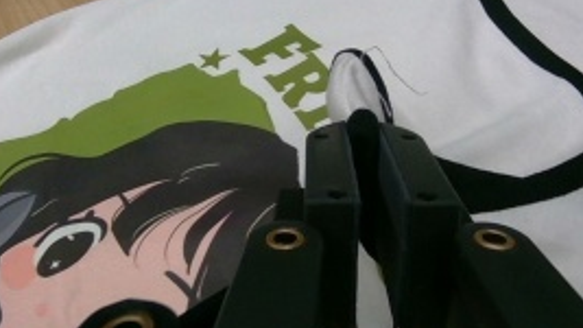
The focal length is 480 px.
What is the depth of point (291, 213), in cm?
8.5
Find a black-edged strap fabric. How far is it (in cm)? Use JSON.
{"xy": [350, 84], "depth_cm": 17.7}
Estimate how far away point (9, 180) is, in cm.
17.6
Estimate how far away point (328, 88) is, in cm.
18.3
